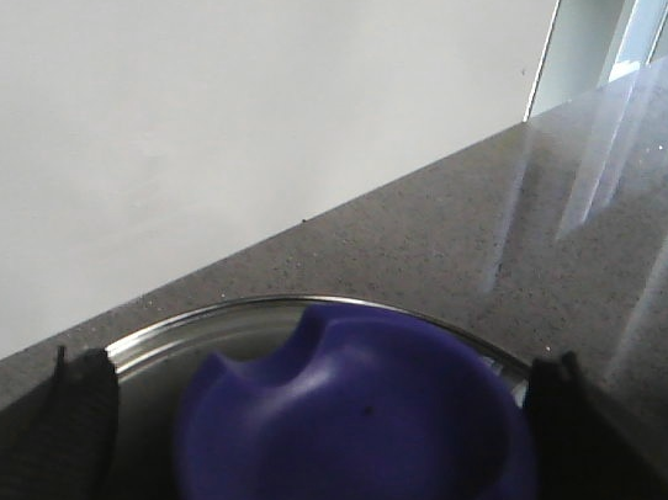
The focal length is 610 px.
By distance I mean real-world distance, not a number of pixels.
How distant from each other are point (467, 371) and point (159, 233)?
12.64 inches

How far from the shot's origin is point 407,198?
550 mm

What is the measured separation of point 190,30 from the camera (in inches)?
13.73

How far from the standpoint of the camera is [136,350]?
18.8 centimetres

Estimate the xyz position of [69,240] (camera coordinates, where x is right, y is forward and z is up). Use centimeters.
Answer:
(-15.4, 35.4, 0.6)

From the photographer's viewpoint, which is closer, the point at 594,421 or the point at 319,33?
the point at 594,421

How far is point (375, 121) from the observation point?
1.693ft

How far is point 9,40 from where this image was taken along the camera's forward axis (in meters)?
0.283

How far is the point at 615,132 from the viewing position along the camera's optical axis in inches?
28.24

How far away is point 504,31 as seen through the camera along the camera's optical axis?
1.980ft

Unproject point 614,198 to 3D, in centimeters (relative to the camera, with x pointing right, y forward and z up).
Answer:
(27.0, 59.1, 5.0)

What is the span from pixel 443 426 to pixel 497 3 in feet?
1.792

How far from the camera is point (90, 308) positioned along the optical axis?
1.274 feet

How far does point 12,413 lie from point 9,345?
0.314 metres

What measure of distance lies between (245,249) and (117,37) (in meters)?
0.193

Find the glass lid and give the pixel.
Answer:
(179, 336)

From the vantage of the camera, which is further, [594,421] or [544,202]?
[544,202]
